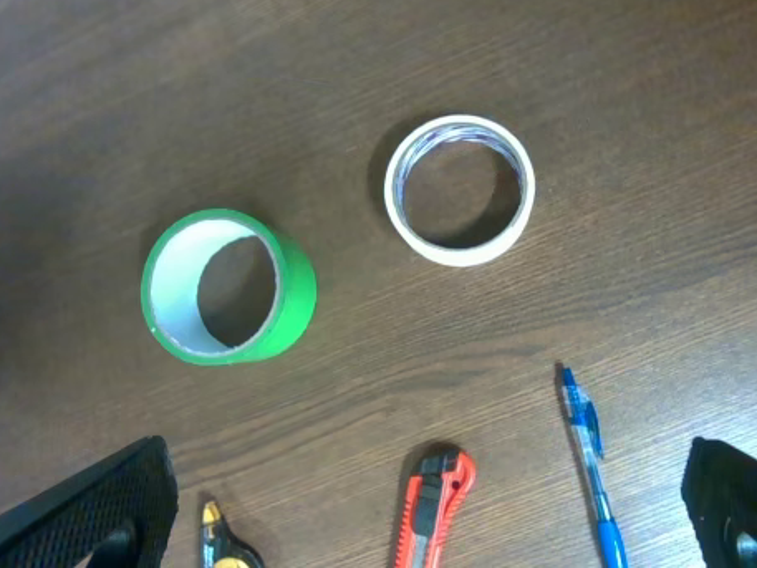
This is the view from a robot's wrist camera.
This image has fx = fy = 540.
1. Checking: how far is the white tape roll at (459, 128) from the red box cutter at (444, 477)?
Somewhere around 212mm.
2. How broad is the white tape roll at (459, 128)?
Looks like 89mm.
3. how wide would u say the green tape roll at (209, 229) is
Probably around 99mm.
